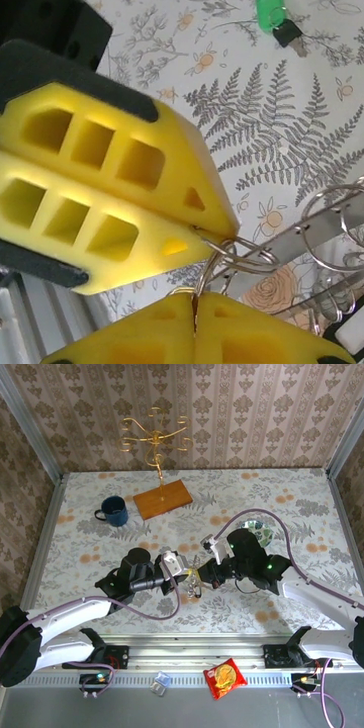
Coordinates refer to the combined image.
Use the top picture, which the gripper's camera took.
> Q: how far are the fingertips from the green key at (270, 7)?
The green key at (270, 7) lies roughly 0.282 m from the fingertips.
